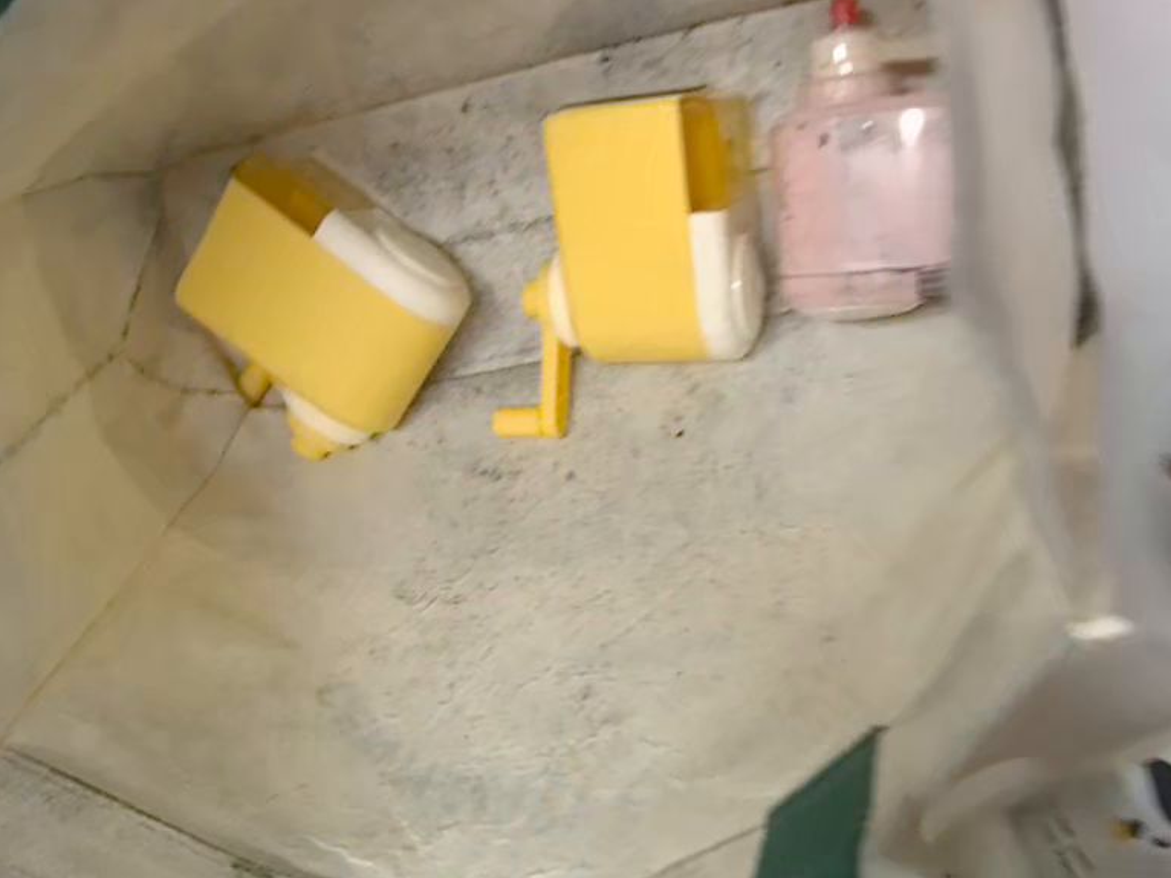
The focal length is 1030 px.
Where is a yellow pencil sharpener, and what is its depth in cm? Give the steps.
Pixel: (650, 286)
Opposite edges: (556, 257), (765, 293)
Size in the image = sqrt((765 - 556)^2 + (293 - 257)^2) = 212 px
Physical size: about 7.2 cm
Distance from the camera = focal length * physical size / size in the image = 1030 * 7.2 / 212 = 35.0 cm
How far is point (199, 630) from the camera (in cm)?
33.2
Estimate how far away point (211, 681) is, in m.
0.32
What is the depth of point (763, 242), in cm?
36.3
